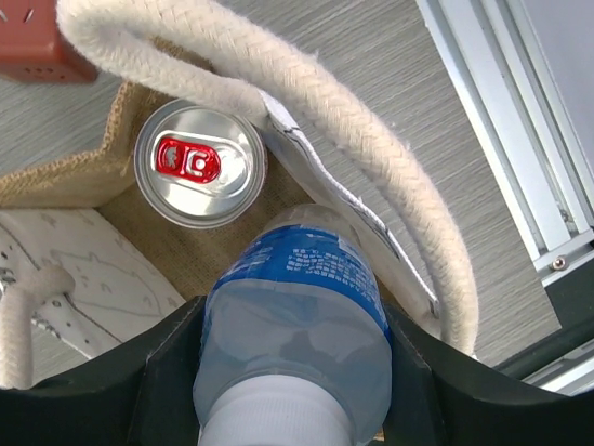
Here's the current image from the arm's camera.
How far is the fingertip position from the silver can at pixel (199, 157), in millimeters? 71
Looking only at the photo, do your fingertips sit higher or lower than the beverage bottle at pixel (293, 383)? higher
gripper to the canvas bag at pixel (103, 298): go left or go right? left
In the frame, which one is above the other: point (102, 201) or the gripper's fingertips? point (102, 201)
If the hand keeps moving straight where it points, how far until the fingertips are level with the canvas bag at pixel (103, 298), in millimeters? 30
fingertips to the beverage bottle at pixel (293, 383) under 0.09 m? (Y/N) Y
